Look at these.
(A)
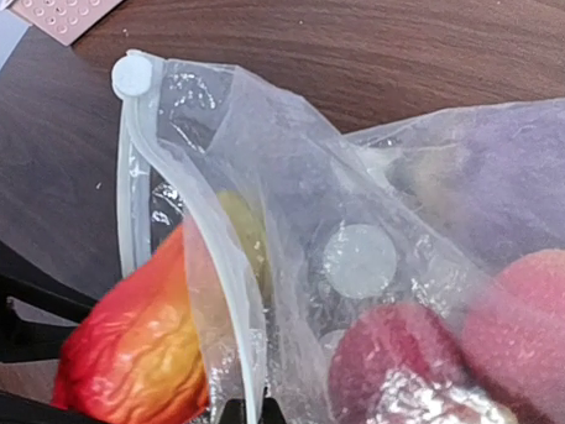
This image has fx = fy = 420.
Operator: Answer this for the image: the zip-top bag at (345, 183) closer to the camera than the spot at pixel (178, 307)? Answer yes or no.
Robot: No
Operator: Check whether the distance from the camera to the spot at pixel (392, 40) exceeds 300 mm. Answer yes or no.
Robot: No
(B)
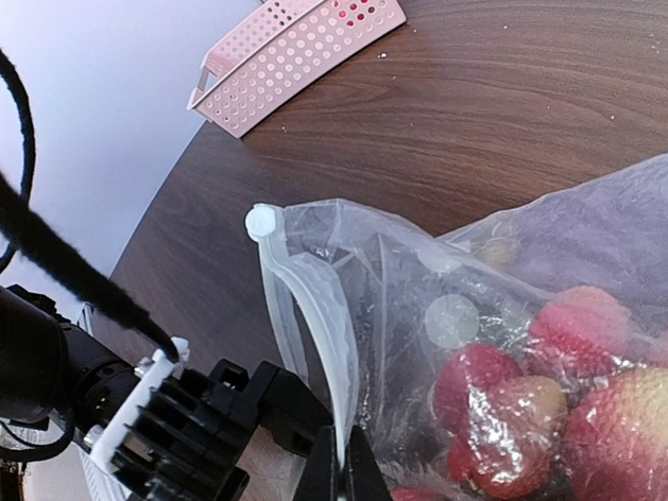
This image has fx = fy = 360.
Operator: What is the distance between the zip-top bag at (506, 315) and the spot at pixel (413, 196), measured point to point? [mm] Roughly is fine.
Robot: Roughly 111 mm
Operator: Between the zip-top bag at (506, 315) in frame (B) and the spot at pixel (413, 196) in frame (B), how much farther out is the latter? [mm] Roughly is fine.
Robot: Roughly 81 mm
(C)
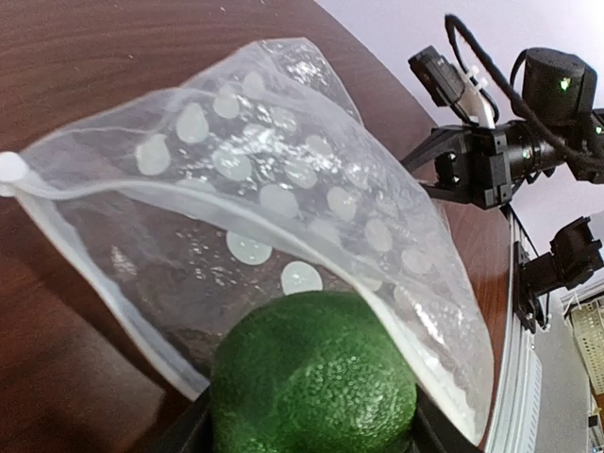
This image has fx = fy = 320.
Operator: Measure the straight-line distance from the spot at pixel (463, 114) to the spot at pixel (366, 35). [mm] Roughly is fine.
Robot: Roughly 464 mm
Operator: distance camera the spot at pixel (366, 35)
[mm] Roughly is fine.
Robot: Roughly 586 mm
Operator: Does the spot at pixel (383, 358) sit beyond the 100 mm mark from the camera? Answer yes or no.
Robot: No
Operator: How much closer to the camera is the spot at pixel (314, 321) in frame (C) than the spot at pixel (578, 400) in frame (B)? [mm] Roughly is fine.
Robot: 35 mm
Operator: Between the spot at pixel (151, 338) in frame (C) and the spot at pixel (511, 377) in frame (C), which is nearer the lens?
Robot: The spot at pixel (151, 338) in frame (C)
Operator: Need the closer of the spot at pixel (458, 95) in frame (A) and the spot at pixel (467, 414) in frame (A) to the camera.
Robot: The spot at pixel (467, 414) in frame (A)
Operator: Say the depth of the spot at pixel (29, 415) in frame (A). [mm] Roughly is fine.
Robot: Roughly 92 mm
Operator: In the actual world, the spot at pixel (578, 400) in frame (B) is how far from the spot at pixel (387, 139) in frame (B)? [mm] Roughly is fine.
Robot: Roughly 239 mm
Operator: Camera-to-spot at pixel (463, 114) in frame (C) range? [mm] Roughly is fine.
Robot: Roughly 253 mm
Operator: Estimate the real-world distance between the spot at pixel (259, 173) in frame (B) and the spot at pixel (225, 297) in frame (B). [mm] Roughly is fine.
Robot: Roughly 142 mm
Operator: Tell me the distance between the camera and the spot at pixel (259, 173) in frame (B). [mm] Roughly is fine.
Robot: Roughly 382 mm
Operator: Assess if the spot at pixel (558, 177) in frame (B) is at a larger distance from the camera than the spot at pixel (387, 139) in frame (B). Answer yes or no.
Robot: No
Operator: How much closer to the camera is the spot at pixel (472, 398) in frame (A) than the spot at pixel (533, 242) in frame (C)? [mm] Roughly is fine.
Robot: 524 mm
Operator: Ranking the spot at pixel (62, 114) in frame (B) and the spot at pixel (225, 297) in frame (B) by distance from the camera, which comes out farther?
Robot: The spot at pixel (62, 114) in frame (B)
